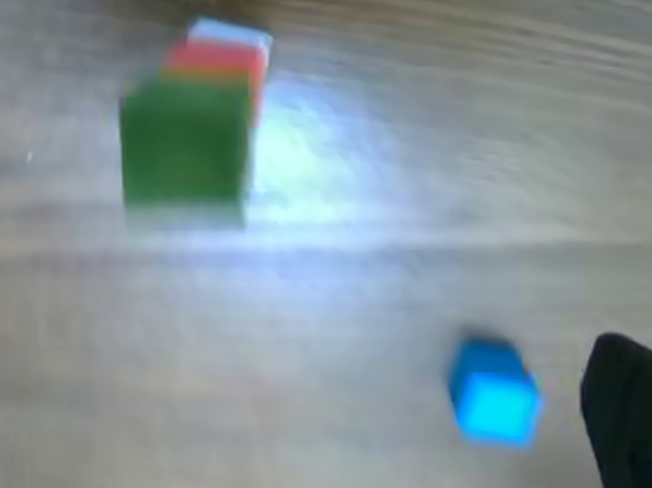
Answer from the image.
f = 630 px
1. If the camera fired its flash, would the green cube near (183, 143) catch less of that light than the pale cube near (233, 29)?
no
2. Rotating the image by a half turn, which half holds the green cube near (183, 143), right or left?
right
